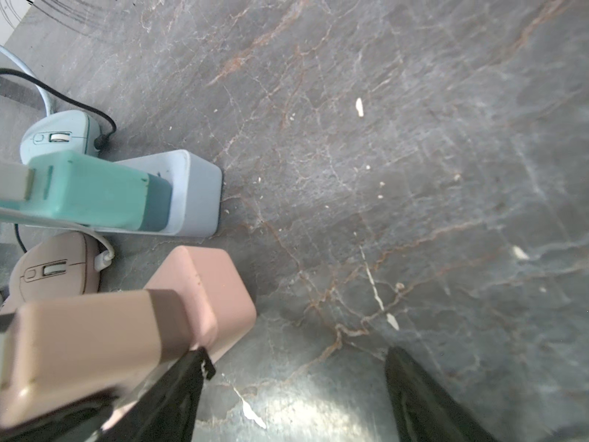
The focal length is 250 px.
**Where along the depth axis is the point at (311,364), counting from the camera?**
114 millimeters

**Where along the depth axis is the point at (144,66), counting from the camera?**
217 millimeters

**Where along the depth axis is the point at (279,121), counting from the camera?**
138 millimeters

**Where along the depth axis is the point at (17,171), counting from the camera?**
100 millimeters

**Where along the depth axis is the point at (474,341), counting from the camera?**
86 millimeters

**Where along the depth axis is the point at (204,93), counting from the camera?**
173 millimeters

